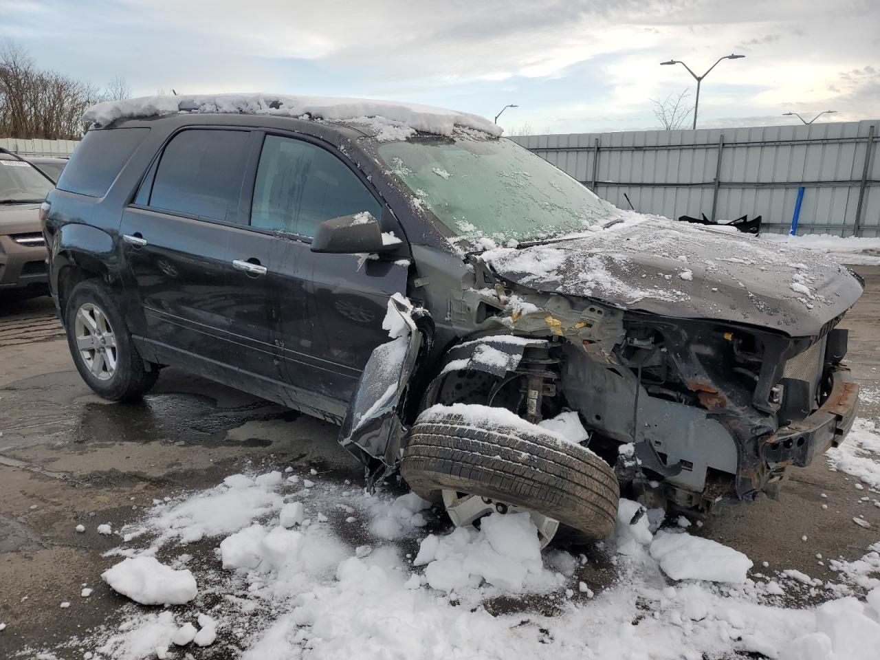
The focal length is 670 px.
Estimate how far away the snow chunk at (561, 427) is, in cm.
257.0
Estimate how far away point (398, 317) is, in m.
2.738
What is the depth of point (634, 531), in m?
2.820
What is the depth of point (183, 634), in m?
2.262
